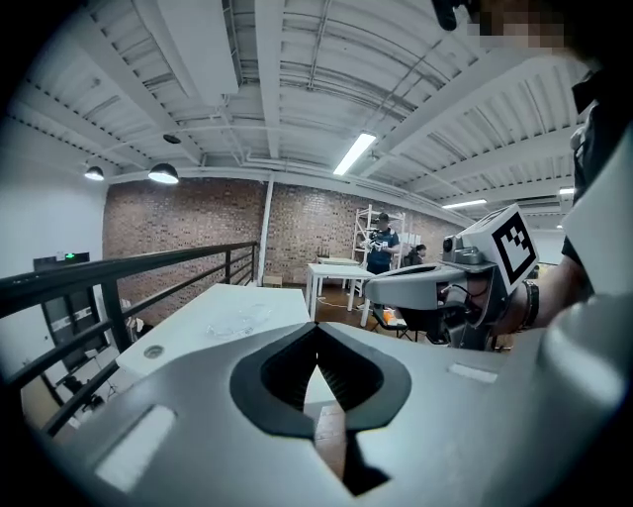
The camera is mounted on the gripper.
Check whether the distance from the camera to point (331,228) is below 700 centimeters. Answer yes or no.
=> Yes.
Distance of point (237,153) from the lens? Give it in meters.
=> It's about 2.659 meters away.
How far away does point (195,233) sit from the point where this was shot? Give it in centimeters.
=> Looks like 291.6 centimeters.
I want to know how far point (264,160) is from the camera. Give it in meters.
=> Around 2.588 meters.
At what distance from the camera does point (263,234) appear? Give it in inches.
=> Around 121.1 inches.
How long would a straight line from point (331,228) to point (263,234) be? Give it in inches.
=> Approximately 60.5 inches.
